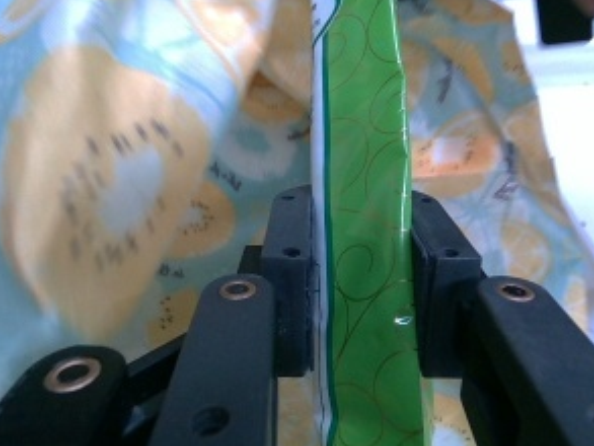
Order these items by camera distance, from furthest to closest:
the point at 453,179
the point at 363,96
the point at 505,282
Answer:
the point at 453,179 → the point at 363,96 → the point at 505,282

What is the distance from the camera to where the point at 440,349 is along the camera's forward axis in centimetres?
8.2

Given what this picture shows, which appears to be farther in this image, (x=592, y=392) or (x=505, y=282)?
(x=505, y=282)

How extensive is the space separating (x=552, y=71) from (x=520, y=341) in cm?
36.7

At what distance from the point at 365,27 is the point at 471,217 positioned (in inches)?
5.16

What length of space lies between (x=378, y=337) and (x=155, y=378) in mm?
41

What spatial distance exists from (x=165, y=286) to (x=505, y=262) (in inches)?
6.05

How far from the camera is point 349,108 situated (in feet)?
0.313

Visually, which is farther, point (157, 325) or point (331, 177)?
point (157, 325)

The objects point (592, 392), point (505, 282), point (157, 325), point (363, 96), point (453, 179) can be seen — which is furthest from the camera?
point (453, 179)

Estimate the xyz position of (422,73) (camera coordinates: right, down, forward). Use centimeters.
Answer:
(5.8, -6.9, 19.9)

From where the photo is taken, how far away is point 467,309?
0.252 ft

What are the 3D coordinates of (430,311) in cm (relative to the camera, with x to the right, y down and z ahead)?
(2.5, 1.6, 8.0)

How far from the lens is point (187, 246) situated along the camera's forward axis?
0.635ft

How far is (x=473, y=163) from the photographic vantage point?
0.204m

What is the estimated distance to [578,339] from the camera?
6.1cm

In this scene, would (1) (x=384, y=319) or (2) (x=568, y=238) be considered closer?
(1) (x=384, y=319)

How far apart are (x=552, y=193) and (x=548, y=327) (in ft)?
0.550

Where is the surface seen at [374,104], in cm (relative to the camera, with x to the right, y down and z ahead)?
(1.7, -2.6, 9.4)

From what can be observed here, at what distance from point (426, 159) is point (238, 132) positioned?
0.314 feet

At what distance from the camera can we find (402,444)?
0.271ft

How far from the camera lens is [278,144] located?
23.0 cm

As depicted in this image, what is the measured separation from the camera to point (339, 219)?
91 mm
